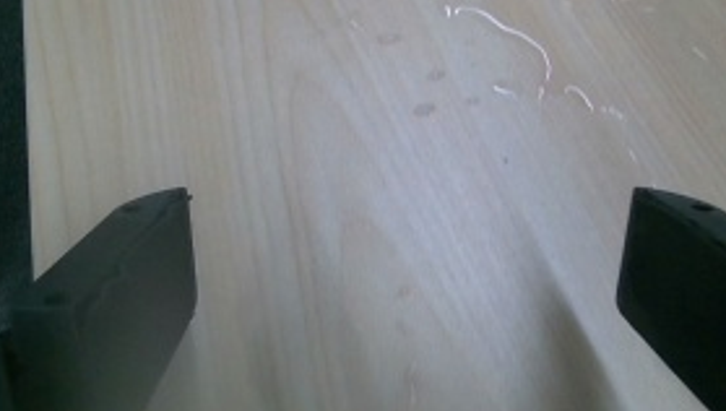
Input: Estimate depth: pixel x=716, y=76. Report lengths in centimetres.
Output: 14.6 centimetres.
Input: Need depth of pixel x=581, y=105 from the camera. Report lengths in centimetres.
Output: 14.2 centimetres.
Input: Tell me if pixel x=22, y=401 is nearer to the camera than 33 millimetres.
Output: No.
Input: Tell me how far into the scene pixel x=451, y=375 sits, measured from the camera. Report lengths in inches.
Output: 4.5 inches.
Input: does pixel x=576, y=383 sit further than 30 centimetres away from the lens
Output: No.
